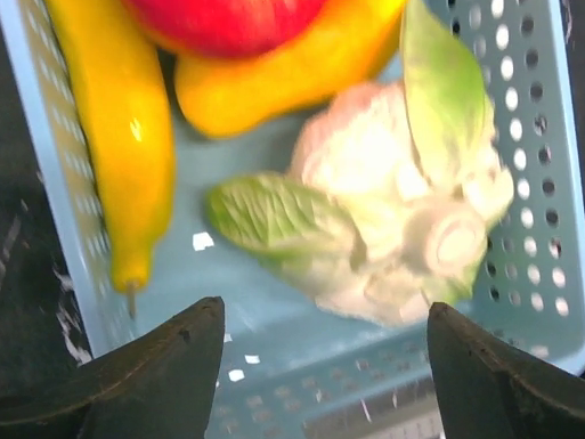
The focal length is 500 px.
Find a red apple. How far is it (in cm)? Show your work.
Location: (221, 6)
Opposite edges: (138, 17), (316, 17)
Size in the image = 316 − 138 = 178 px
Actual size ≈ 5.5 cm
Depth = focal length × actual size / size in the image = 500 × 5.5 / 178 = 15.4 cm
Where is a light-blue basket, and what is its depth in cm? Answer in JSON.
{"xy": [539, 148], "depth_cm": 23.7}
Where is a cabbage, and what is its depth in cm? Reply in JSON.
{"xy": [375, 233], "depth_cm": 19.7}
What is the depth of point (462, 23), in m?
0.262
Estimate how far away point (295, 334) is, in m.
0.263
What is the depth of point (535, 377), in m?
0.088
